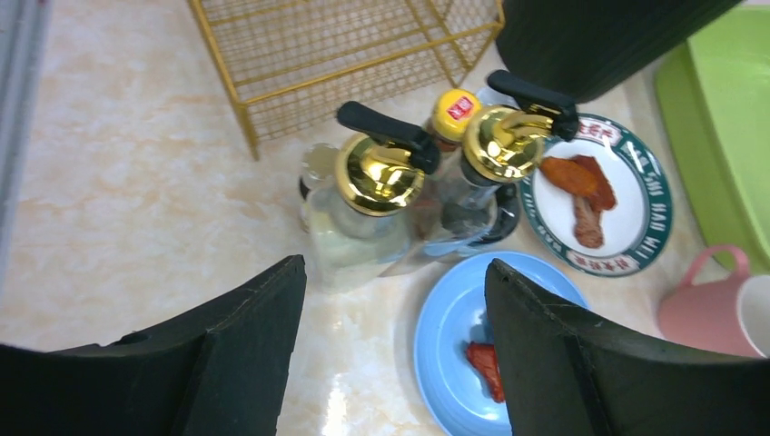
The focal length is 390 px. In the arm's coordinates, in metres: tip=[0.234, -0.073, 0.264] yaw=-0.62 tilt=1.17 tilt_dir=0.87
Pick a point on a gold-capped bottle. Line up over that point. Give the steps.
Gold-capped bottle: pixel (360, 227)
Going straight down, the gripper lands at: (344, 311)
Error right in the image ≈ -0.009 m, after correcting for the viewing angle (in raw pixels, the point is right of the landing spot)
Error up in the image ≈ 0.026 m
Image right, in the arm's axes = (cos(yaw), sin(yaw)) = (cos(-0.62), sin(-0.62)) = (0.814, -0.581)
Image up, in the arm's axes = (-sin(yaw), cos(yaw)) = (0.581, 0.814)
Move = error right × image right + error up × image up = -0.009 × (0.814, -0.581) + 0.026 × (0.581, 0.814) = (0.008, 0.026) m
Target = tip + move = (0.234, -0.073) + (0.008, 0.026) = (0.242, -0.047) m
Length of the move = √(0.008² + 0.026²) = 0.027 m
Lined up already (within 0.02 m)? 0.027 ≥ 0.02, so no
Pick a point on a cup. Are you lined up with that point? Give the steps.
Cup: pixel (712, 313)
Going straight down, the gripper lands at: (344, 311)
Error right in the image ≈ 0.349 m
Error up in the image ≈ -0.004 m
Image right, in the arm's axes = (cos(yaw), sin(yaw)) = (cos(-0.62), sin(-0.62)) = (0.814, -0.581)
Image up, in the arm's axes = (-sin(yaw), cos(yaw)) = (0.581, 0.814)
Move = error right × image right + error up × image up = 0.349 × (0.814, -0.581) + (-0.004) × (0.581, 0.814) = (0.282, -0.206) m
Target = tip + move = (0.234, -0.073) + (0.282, -0.206) = (0.516, -0.279) m
Length of the move = √(0.282² + (-0.206)²) = 0.349 m
Lined up (within 0.02 m)? 0.349 ≥ 0.02, so no
